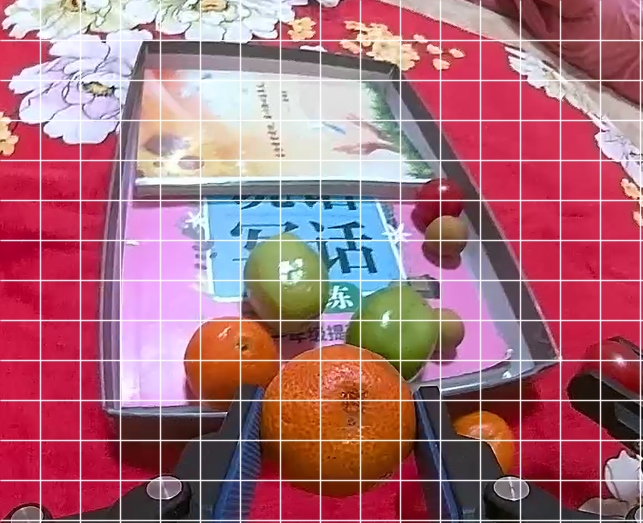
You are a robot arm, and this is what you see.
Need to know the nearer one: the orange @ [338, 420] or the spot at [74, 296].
The orange @ [338, 420]
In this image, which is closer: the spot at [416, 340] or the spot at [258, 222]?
The spot at [416, 340]
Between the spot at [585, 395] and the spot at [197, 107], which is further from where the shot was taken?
The spot at [197, 107]
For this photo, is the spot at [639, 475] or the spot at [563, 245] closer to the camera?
The spot at [639, 475]
